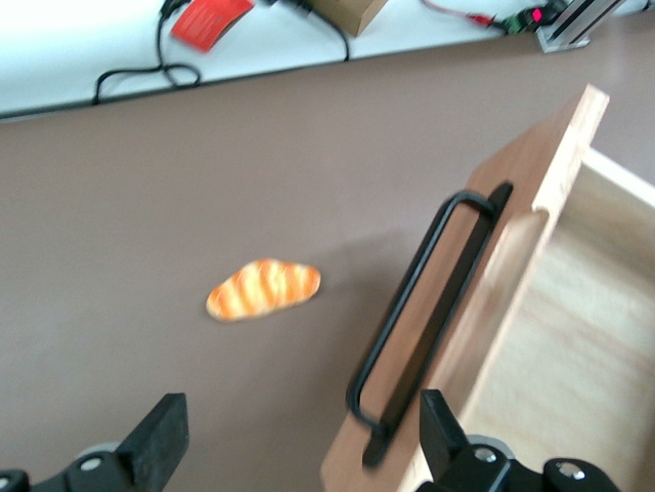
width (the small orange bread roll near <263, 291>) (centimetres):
6.7
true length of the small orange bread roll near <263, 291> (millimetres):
142
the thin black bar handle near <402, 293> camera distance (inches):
9.9
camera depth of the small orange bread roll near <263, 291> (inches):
19.0
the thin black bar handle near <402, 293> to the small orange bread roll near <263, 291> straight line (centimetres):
26.5
